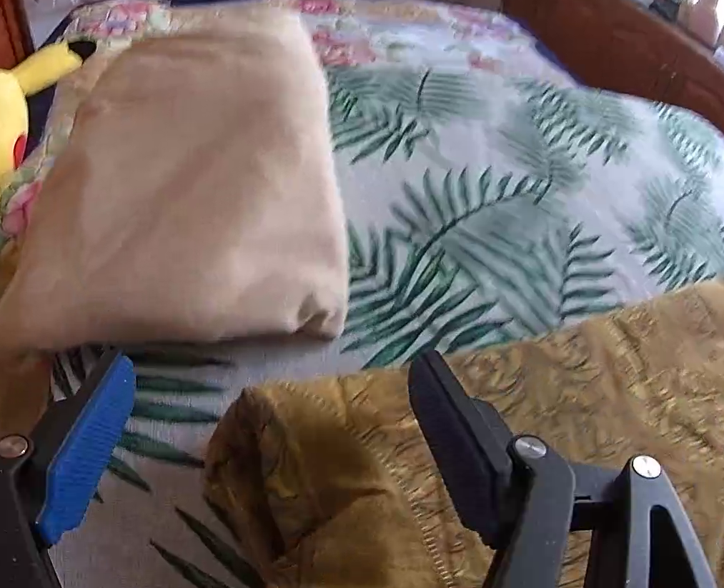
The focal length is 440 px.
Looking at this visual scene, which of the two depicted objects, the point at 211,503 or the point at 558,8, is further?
the point at 558,8

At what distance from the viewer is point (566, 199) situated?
24.9 centimetres

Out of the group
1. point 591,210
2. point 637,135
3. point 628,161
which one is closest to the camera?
point 591,210

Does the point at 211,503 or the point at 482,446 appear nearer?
the point at 482,446

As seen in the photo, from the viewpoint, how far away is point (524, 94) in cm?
32.8

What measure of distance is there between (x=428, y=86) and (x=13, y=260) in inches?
18.16

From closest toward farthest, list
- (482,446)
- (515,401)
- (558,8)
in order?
(482,446) < (515,401) < (558,8)

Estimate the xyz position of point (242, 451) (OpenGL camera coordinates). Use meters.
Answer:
(-0.033, -0.047, -0.121)

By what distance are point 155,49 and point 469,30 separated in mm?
1218

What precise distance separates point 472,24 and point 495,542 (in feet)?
4.806

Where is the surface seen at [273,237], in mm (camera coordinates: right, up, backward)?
(-32, 21, -159)

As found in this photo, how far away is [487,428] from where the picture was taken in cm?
8.6

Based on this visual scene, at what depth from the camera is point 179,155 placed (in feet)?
0.562

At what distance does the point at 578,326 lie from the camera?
0.178 metres

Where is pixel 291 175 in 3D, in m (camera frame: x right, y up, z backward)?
(-0.028, 0.048, -0.172)

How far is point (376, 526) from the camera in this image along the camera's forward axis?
0.105 meters

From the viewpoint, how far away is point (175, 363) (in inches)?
5.96

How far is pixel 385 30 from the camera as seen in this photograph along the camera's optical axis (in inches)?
40.87

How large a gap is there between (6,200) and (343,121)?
455 mm

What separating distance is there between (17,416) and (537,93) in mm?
561

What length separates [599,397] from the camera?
0.515 ft

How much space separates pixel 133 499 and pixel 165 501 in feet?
0.037

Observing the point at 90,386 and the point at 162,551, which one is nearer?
the point at 90,386
